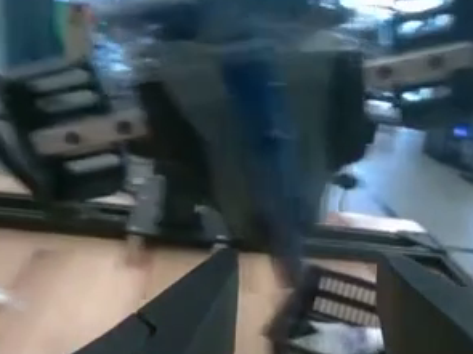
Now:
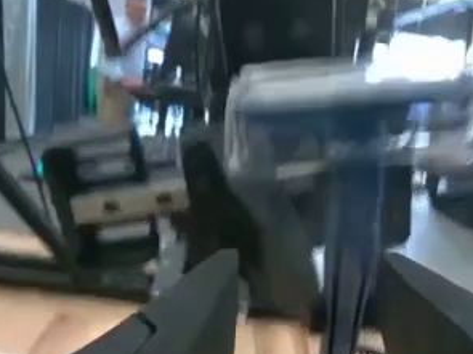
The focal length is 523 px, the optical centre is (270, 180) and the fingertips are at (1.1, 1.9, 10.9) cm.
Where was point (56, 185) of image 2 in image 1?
[16, 118]
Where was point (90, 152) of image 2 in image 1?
[49, 85]
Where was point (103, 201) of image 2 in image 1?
[65, 132]
